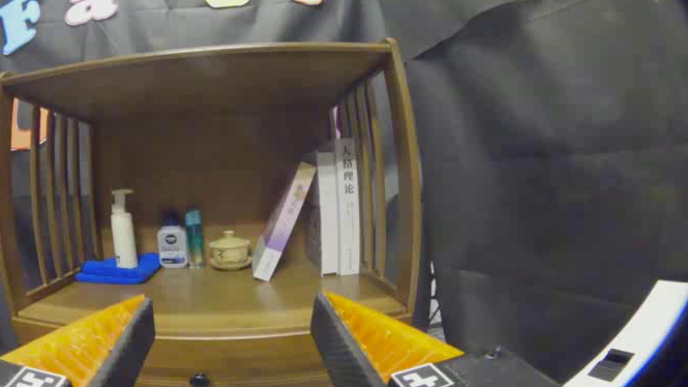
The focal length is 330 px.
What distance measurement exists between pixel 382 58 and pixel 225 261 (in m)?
0.487

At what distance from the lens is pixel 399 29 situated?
1.089 m

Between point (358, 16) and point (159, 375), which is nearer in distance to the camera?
point (159, 375)

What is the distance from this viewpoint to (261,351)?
0.348m

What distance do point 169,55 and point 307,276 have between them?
18.12 inches

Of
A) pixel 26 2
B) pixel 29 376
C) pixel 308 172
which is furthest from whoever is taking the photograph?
pixel 26 2

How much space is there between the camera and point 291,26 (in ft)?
3.537

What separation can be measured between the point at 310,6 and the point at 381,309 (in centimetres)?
121.8

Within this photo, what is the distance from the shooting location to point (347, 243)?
0.567 meters

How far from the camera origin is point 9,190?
0.268 meters

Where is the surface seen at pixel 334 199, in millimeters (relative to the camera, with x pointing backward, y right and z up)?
(-560, -15, -11)

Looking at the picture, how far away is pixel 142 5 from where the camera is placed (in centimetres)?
88.5

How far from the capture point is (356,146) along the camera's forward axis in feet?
1.835

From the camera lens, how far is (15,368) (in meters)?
0.045

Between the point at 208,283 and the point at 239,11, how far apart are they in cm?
108.2

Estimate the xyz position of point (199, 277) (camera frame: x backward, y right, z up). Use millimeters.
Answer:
(-549, -252, -183)

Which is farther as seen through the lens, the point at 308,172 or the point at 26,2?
the point at 26,2

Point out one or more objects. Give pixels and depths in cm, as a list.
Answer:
- countertop [219,301]: 44.6 cm
